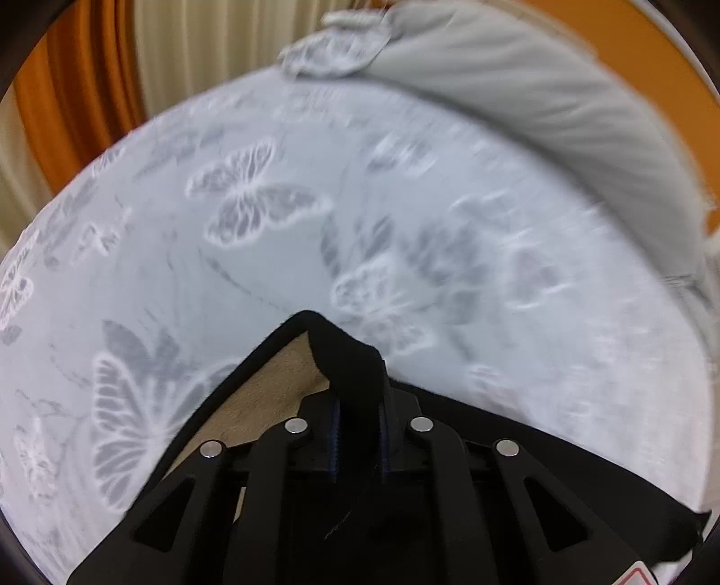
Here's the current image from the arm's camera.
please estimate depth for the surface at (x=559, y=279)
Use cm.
~25.8 centimetres.
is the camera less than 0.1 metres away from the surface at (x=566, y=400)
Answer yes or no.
No.
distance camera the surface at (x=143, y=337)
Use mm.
~140 millimetres.
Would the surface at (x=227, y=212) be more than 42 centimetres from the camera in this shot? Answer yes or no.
No.
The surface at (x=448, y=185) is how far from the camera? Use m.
~0.278 metres.
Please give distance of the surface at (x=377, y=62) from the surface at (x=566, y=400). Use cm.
~57.2 centimetres.
